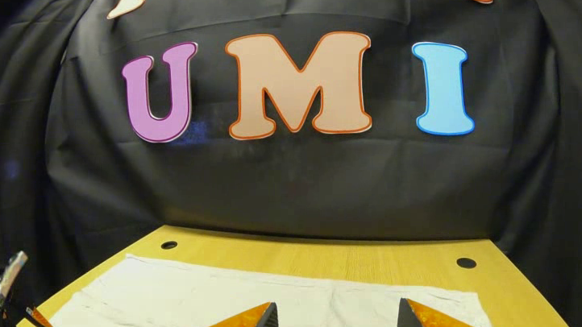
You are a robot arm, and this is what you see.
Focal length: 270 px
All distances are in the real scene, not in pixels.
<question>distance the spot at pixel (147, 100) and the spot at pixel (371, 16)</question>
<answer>0.608 m</answer>
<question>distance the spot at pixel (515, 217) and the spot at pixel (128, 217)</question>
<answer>1.193 m</answer>
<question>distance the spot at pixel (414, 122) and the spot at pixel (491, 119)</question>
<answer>0.229 m</answer>
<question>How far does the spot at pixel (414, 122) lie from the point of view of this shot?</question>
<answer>0.547 m</answer>
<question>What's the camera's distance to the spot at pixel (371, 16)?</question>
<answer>0.543 m</answer>
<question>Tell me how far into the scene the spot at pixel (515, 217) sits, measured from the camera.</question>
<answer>0.554 m</answer>
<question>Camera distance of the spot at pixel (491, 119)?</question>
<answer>0.518 m</answer>
